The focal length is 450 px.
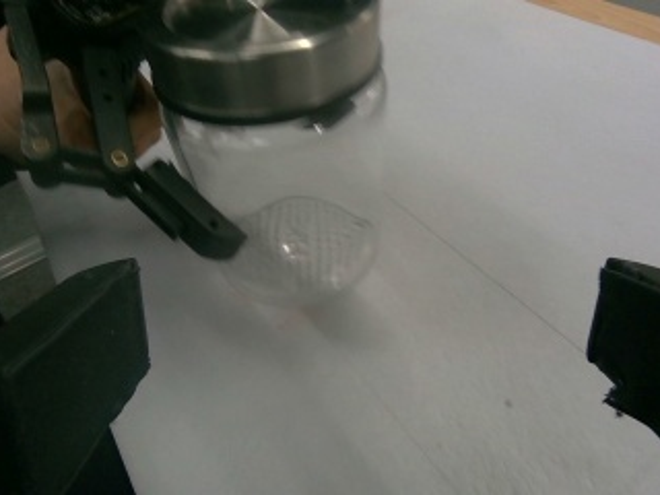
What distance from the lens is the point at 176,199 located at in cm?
14.5

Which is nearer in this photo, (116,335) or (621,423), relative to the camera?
(116,335)

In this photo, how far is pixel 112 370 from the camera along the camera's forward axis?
2.97 inches

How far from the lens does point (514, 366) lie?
0.215 meters

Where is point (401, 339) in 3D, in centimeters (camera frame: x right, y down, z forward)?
(3.6, 4.7, 22.9)

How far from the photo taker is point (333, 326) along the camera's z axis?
9.31 inches

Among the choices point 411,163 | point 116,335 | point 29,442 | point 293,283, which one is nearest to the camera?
point 29,442

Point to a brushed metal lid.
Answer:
(265, 48)

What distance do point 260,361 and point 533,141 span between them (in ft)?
0.800

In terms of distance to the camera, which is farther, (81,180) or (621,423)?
(621,423)

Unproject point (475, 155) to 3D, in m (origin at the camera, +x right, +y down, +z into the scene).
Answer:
(0.102, -0.065, 0.316)

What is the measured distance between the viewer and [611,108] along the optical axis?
341mm

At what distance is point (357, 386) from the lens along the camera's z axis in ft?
0.703

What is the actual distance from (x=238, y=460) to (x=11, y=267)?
1.338 metres

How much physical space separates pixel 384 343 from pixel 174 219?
126 mm

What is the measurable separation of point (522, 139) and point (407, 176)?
93mm

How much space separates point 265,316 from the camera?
243mm

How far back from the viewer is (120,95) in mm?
153
